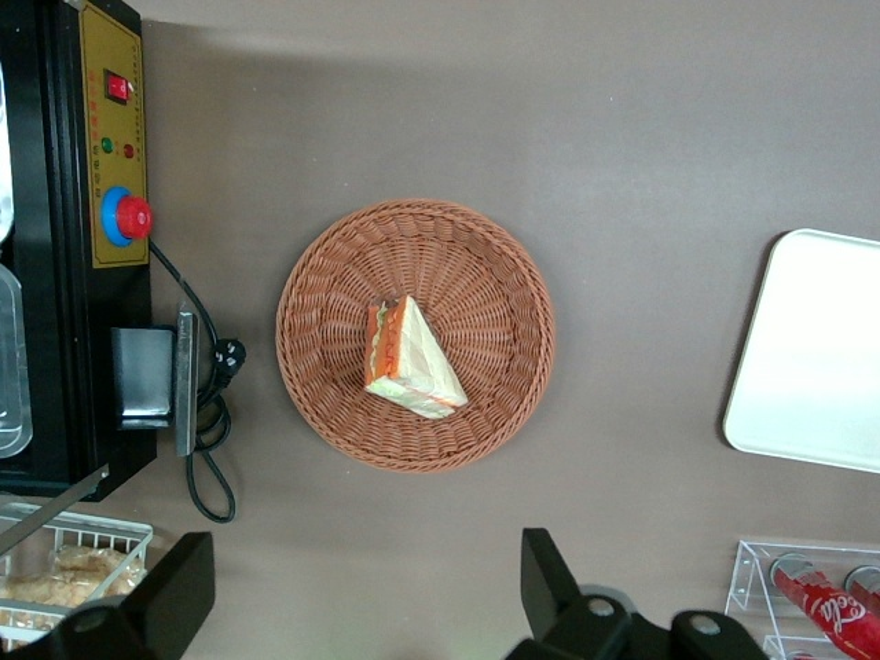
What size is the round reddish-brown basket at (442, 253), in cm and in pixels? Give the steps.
Actual span: about 29.0 cm
Opposite edges: (277, 336), (553, 336)
Apparent span = 553 - 277 = 276 px
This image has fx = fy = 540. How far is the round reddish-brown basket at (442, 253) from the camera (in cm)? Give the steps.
Depth = focal length * actual span / apparent span = 540 * 29.0 / 276 = 56.7 cm
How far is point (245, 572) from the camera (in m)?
0.67
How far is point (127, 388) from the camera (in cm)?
54.8
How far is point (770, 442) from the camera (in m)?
0.64
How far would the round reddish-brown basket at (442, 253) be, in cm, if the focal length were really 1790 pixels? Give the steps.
Depth = focal length * actual span / apparent span = 1790 * 29.0 / 276 = 188.1 cm
